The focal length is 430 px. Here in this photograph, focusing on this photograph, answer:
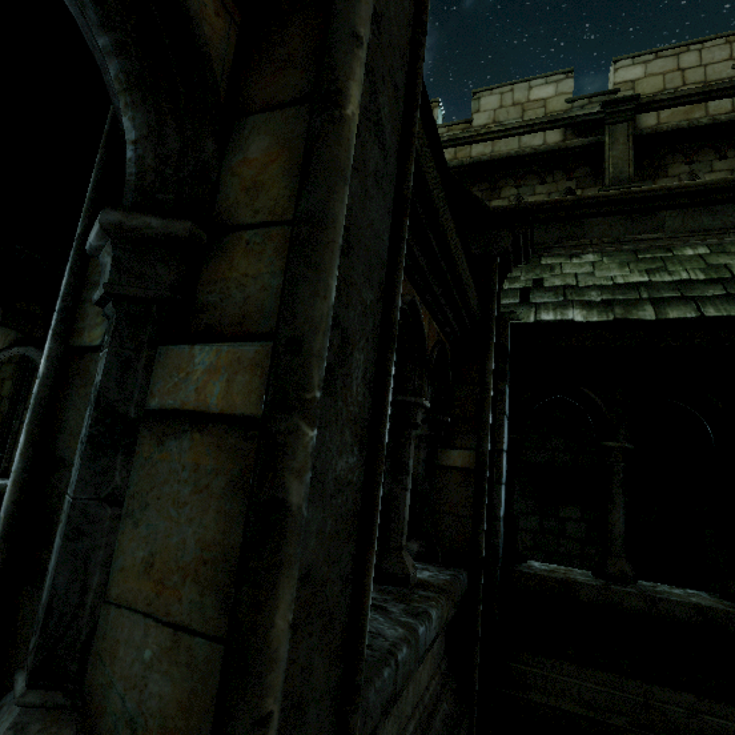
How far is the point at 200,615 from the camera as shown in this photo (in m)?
0.79

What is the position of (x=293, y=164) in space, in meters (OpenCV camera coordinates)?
(-0.17, -0.47, 0.99)

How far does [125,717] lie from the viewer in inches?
31.2

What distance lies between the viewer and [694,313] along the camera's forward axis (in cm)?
391

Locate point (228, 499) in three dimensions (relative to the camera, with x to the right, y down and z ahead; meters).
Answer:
(-0.28, 0.26, 0.83)

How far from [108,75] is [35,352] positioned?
618 centimetres

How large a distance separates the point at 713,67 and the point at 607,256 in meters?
7.05

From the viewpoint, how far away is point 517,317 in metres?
4.47

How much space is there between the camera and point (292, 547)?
0.74m

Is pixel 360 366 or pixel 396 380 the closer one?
pixel 360 366

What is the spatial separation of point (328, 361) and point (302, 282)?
7.3 inches

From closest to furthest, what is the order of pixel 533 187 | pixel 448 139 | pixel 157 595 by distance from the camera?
pixel 157 595, pixel 533 187, pixel 448 139

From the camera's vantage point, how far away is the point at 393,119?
1.30m

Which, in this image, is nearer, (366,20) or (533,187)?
(366,20)

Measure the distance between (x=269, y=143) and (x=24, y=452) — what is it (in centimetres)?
96

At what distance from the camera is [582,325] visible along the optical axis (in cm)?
420

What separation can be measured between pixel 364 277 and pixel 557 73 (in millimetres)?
11719

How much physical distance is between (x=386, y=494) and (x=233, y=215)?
2371 millimetres

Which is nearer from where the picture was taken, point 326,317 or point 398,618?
point 326,317

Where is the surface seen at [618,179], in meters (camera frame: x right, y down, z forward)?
(5.06, -3.80, 8.78)

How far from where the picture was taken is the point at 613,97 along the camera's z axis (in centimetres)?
881

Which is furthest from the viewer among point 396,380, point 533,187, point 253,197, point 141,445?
point 533,187

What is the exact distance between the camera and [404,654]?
1.84m
